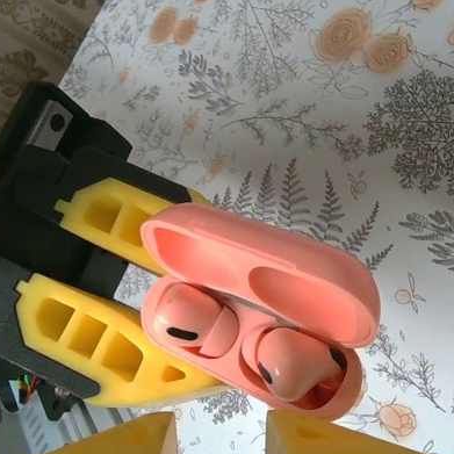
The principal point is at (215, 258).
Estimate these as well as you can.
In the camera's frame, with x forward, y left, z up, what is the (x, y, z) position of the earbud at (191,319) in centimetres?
(10.8, 0.6, -1.5)

